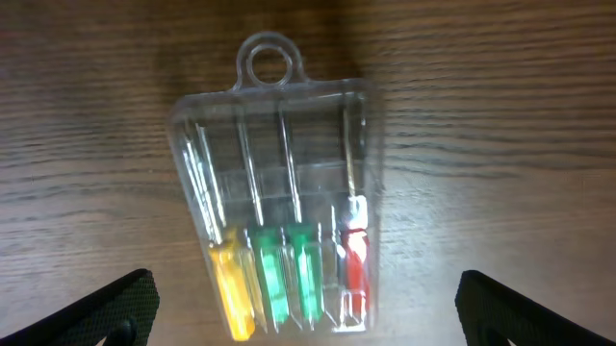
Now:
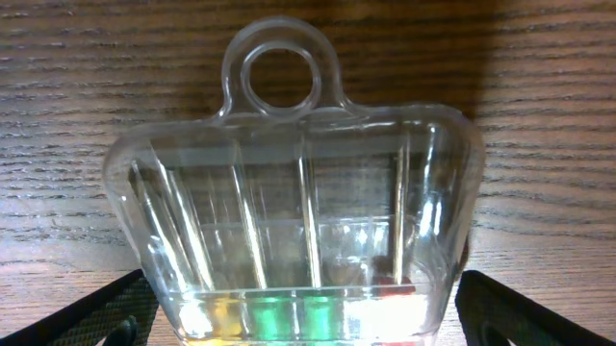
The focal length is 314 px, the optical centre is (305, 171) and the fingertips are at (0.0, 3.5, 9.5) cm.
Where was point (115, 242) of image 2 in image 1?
[154, 193]
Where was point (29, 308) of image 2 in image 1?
[83, 254]
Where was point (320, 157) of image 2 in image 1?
[293, 117]
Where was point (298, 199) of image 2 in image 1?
[283, 151]
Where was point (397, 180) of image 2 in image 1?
[344, 136]
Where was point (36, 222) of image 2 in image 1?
[100, 178]
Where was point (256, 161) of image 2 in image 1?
[255, 124]
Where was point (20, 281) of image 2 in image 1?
[81, 228]
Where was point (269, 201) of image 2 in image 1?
[263, 154]
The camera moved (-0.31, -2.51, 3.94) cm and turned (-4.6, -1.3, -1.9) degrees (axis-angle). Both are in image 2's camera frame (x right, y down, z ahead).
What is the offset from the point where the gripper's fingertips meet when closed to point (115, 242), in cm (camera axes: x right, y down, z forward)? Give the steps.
Match in image 1: (154, 193)
Lens distortion: small
With the camera's turn undone = (154, 193) rotated by (4.6, 1.3, 1.9) degrees = (163, 163)
Disparity in y = 163 - 242 = -79 px
Pixels from centre = 163 - 171 = -8 px
Depth = (focal length * move down - pixels from centre * move ahead) / disparity = (314 * (-2.51) - (-8) * 3.94) / (-79) = (-788.14 - (-31.52)) / (-79) = -756.62 / (-79) = 9.6 cm
Right of the camera = (x - centre x) * depth / focal length = (115 - 305) * 9.6 / 314 = -5.8 cm
Down from the camera = (y - centre y) * depth / focal length = (242 - 171) * 9.6 / 314 = 2.2 cm
Offset = (right, down, depth) - fingertips = (-5.8, 2.2, 9.6) - (0.0, 3.5, 9.5) = (-5.8, -1.3, 0.1) cm
Would closing now pinch that exact spot? no
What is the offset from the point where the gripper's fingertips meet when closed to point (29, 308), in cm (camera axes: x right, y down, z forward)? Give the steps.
Match in image 1: (83, 254)
Lens distortion: small
With the camera's turn undone = (83, 254) rotated by (4.6, 1.3, 1.9) degrees = (95, 219)
Disparity in y = 219 - 308 = -89 px
Pixels from centre = 219 - 171 = 48 px
Depth = (focal length * move down - pixels from centre * move ahead) / disparity = (314 * (-2.51) - 48 * 3.94) / (-89) = (-788.14 - 189.12) / (-89) = -977.26 / (-89) = 11.0 cm
Right of the camera ~ -9.8 cm
Down from the camera ~ 4.9 cm
Offset = (right, down, depth) - fingertips = (-9.8, 4.9, 11.0) - (0.0, 3.5, 9.5) = (-9.8, 1.4, 1.5) cm
Would closing now pinch that exact spot? no
